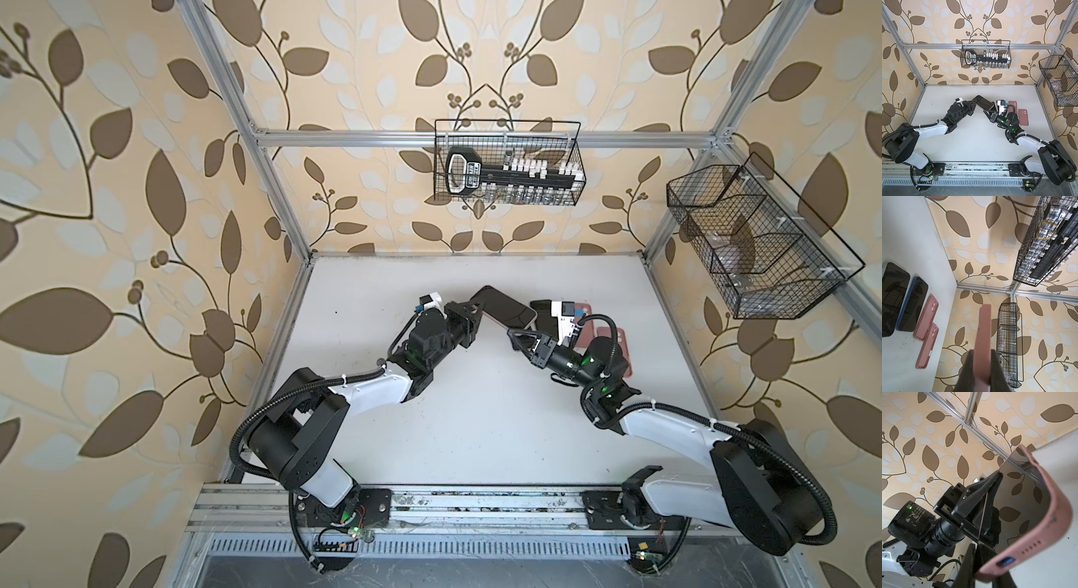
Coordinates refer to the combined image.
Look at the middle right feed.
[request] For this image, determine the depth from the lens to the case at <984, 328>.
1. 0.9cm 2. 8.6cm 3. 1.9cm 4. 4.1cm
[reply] 2. 8.6cm
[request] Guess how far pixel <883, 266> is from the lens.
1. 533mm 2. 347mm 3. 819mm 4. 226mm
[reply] 4. 226mm
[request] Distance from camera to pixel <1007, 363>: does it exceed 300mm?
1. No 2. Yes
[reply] 2. Yes
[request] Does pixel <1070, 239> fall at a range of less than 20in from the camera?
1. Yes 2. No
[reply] 1. Yes
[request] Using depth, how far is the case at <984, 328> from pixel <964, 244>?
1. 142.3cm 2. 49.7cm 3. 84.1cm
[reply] 2. 49.7cm
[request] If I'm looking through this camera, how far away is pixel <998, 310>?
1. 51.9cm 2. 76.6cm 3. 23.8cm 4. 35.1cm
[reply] 2. 76.6cm
